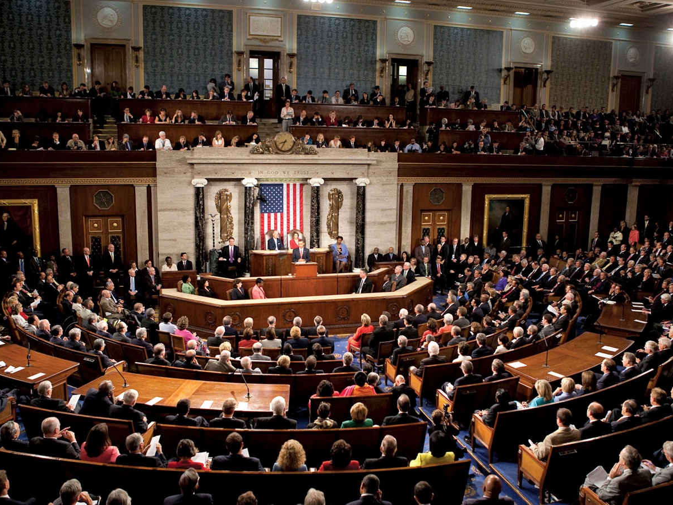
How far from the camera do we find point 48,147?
1570 cm

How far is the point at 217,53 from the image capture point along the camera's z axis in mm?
19925

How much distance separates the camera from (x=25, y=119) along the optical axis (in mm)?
16763

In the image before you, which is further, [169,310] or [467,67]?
[467,67]

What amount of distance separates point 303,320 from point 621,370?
6.17 m

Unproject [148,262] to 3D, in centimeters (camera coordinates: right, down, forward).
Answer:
(-443, 23, 1405)

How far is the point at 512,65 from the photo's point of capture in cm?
2241

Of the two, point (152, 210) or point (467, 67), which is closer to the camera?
point (152, 210)

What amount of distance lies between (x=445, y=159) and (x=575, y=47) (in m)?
9.75

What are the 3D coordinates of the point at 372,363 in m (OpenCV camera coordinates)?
(0.60, 1.83, 9.72)

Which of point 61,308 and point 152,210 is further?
point 152,210

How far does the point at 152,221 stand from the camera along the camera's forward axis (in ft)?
52.3

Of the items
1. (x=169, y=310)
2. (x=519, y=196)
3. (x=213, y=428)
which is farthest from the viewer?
(x=519, y=196)

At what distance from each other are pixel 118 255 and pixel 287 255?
14.9 ft

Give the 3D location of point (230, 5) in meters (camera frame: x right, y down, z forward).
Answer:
(-3.51, -8.19, 19.68)

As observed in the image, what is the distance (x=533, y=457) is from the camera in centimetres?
617

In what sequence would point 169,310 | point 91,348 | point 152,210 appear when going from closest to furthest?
point 91,348 → point 169,310 → point 152,210

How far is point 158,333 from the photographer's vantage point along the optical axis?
1042 cm

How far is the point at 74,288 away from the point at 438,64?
15.4m

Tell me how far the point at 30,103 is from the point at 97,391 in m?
12.9

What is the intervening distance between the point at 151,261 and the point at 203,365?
6283 millimetres

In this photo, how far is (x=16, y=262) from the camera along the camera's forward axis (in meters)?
14.4

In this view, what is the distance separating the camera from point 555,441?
602cm
